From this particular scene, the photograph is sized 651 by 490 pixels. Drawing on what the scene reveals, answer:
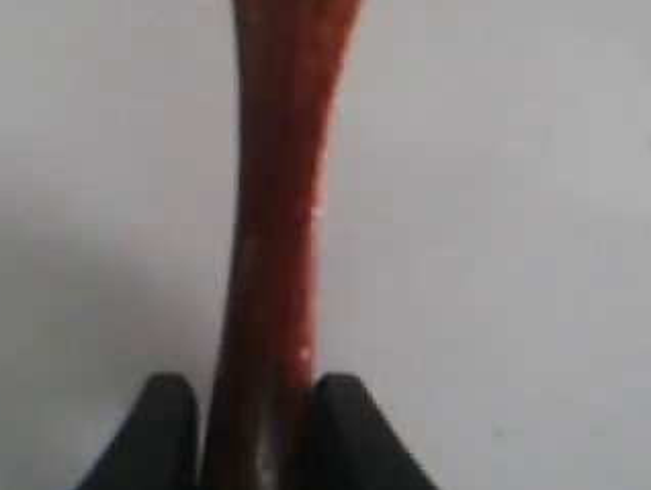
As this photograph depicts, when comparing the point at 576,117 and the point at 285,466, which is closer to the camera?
the point at 285,466

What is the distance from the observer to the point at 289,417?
106 millimetres

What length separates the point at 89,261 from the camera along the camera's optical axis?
0.414 feet

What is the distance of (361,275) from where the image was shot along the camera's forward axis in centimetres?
13.3

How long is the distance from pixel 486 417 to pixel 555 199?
0.104 feet

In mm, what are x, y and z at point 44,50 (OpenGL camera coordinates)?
(-33, 23, -117)

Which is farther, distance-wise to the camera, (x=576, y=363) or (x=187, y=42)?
(x=576, y=363)

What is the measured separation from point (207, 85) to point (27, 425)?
51 millimetres

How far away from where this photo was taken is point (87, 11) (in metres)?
0.12

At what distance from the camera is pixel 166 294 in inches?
5.09

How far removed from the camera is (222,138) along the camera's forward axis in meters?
0.12

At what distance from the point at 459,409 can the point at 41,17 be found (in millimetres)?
76

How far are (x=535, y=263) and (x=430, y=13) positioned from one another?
3.6cm

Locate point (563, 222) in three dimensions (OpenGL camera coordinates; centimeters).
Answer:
(3.1, 0.3, -13.5)

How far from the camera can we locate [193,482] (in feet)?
0.34

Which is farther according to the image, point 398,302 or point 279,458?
point 398,302

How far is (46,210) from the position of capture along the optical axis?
123 millimetres

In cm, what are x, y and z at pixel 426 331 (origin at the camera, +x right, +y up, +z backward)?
(1.3, -1.1, -13.7)

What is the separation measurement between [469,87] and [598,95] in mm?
17

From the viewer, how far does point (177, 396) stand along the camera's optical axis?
0.11 metres
